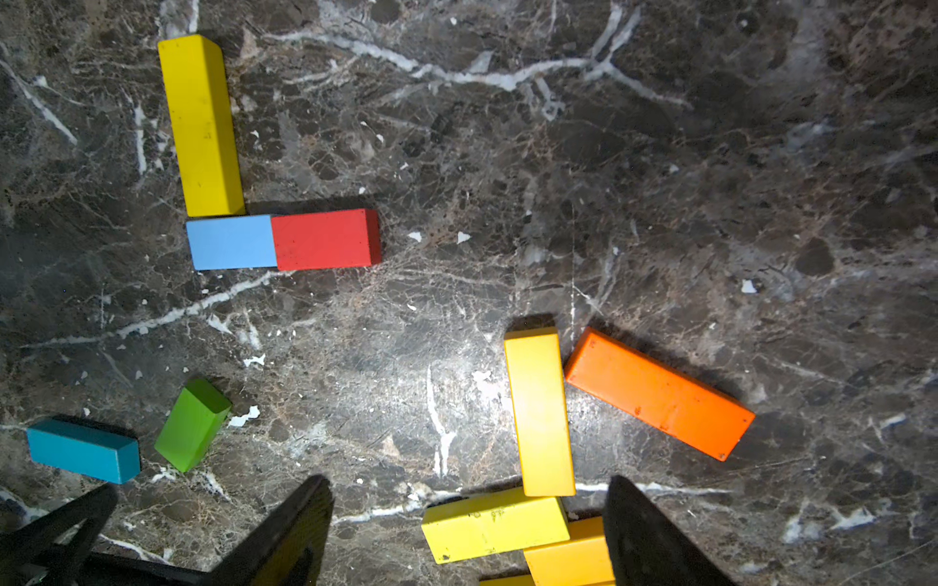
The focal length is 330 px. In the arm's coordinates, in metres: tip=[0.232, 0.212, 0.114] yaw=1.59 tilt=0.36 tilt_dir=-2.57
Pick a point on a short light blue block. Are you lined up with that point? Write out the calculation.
Short light blue block: pixel (93, 452)
Where the gripper would land: (500, 362)
Offset right in the image: about -0.306 m
Offset up in the image: about -0.083 m
Image right, in the arm's axes = (cos(yaw), sin(yaw)) = (cos(1.59), sin(1.59)) = (-0.019, 1.000)
Image up, in the arm's axes = (-sin(yaw), cos(yaw)) = (-1.000, -0.019)
Move = offset right * image right + offset up * image up = -0.306 * (-0.019, 1.000) + (-0.083) * (-1.000, -0.019) = (0.089, -0.304) m
Target = tip + move = (0.232, 0.212) + (0.089, -0.304) = (0.321, -0.092) m
Distance to move = sqrt(0.089^2 + (-0.304)^2) = 0.317 m
Lined up (within 0.02 m)? 0.317 >= 0.02, so no
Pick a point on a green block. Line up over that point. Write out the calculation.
Green block: pixel (200, 411)
Where the gripper would land: (500, 362)
Offset right in the image: about -0.201 m
Offset up in the image: about -0.041 m
Image right, in the arm's axes = (cos(yaw), sin(yaw)) = (cos(1.59), sin(1.59)) = (-0.019, 1.000)
Image up, in the arm's axes = (-sin(yaw), cos(yaw)) = (-1.000, -0.019)
Move = offset right * image right + offset up * image up = -0.201 * (-0.019, 1.000) + (-0.041) * (-1.000, -0.019) = (0.045, -0.200) m
Target = tip + move = (0.232, 0.212) + (0.045, -0.200) = (0.277, 0.012) m
Distance to move = sqrt(0.045^2 + (-0.200)^2) = 0.205 m
Already lined up (within 0.02 m)? 0.205 >= 0.02, so no
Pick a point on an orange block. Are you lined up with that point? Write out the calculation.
Orange block: pixel (672, 401)
Where the gripper would land: (500, 362)
Offset right in the image: about 0.090 m
Offset up in the image: about -0.009 m
Image right, in the arm's axes = (cos(yaw), sin(yaw)) = (cos(1.59), sin(1.59)) = (-0.019, 1.000)
Image up, in the arm's axes = (-sin(yaw), cos(yaw)) = (-1.000, -0.019)
Move = offset right * image right + offset up * image up = 0.090 * (-0.019, 1.000) + (-0.009) * (-1.000, -0.019) = (0.007, 0.090) m
Target = tip + move = (0.232, 0.212) + (0.007, 0.090) = (0.239, 0.302) m
Distance to move = sqrt(0.007^2 + 0.090^2) = 0.090 m
Lined up (within 0.02 m)? 0.090 >= 0.02, so no
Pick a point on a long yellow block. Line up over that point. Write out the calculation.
Long yellow block: pixel (190, 55)
Where the gripper would land: (500, 362)
Offset right in the image: about -0.170 m
Offset up in the image: about 0.159 m
Image right, in the arm's axes = (cos(yaw), sin(yaw)) = (cos(1.59), sin(1.59)) = (-0.019, 1.000)
Image up, in the arm's axes = (-sin(yaw), cos(yaw)) = (-1.000, -0.019)
Move = offset right * image right + offset up * image up = -0.170 * (-0.019, 1.000) + 0.159 * (-1.000, -0.019) = (-0.156, -0.173) m
Target = tip + move = (0.232, 0.212) + (-0.156, -0.173) = (0.076, 0.039) m
Distance to move = sqrt((-0.156)^2 + (-0.173)^2) = 0.233 m
Already lined up (within 0.02 m)? 0.233 >= 0.02, so no
